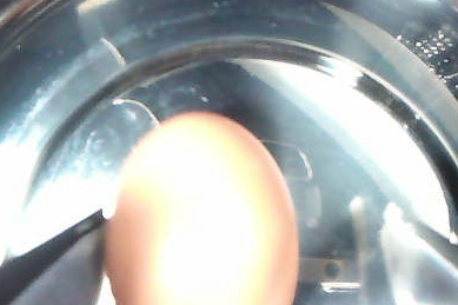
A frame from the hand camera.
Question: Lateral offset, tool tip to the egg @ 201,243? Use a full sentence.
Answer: To be in line with the egg @ 201,243, the fingertips should slide 0.8 cm left.

